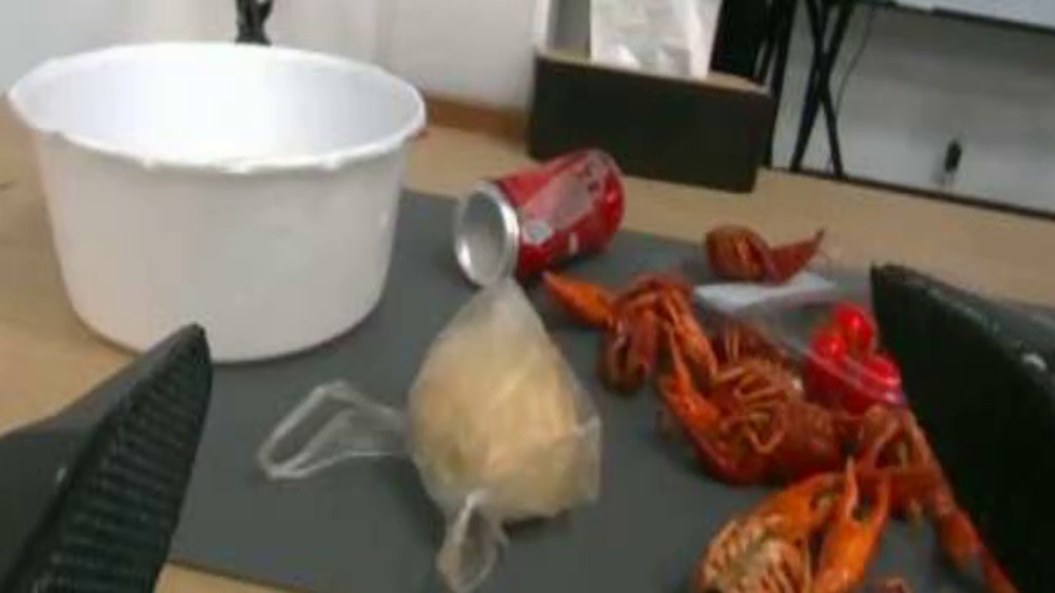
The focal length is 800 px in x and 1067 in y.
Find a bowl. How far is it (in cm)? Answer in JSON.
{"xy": [218, 189], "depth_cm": 37.7}
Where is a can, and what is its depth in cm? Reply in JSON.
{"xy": [544, 215], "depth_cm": 54.1}
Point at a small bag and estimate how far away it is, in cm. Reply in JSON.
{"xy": [503, 416], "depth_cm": 32.5}
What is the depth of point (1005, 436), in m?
0.09
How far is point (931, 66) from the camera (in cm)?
273.7
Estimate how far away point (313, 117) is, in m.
0.58
